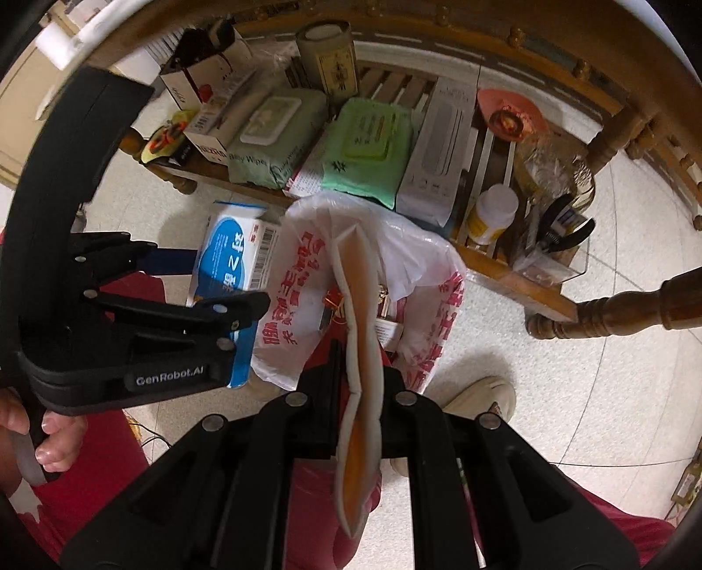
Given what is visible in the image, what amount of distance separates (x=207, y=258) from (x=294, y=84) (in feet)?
1.298

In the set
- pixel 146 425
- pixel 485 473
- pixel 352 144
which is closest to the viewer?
pixel 485 473

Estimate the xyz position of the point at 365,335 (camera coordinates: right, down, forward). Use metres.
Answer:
(0.005, 0.018, 0.090)

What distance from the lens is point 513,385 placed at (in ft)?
1.446

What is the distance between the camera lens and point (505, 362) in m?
0.452

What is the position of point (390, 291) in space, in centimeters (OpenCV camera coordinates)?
(6.0, 1.5, 40.8)

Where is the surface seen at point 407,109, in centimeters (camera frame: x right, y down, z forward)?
(8.1, -24.7, 32.6)

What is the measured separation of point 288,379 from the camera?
0.933 feet

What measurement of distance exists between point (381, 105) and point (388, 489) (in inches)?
27.13

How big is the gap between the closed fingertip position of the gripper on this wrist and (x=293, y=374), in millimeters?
194

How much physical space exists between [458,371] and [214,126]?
23.28 inches

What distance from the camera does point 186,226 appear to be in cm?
61.3

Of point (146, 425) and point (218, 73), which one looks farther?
point (146, 425)

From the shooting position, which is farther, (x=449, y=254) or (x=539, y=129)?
(x=539, y=129)

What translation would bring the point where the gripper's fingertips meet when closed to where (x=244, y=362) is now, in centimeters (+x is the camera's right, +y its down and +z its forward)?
(-6.9, 1.5, 2.7)

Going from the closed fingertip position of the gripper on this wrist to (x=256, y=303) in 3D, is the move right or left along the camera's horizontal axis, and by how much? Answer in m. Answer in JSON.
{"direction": "left", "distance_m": 0.053}

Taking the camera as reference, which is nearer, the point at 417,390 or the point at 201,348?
the point at 201,348

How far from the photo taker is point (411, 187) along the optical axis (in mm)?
287

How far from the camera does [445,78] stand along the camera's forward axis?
0.317 m

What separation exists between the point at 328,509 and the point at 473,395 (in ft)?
1.016

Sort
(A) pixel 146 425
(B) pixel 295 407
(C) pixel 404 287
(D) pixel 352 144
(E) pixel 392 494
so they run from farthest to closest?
(A) pixel 146 425 → (E) pixel 392 494 → (C) pixel 404 287 → (D) pixel 352 144 → (B) pixel 295 407

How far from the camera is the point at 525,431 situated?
0.416 m

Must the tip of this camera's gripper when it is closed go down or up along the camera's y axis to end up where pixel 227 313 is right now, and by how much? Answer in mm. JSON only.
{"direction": "up", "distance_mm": 22}

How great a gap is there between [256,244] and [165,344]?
0.081 m

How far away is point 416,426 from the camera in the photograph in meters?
0.065

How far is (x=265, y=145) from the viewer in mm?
318

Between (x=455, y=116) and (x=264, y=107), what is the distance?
10.93 inches
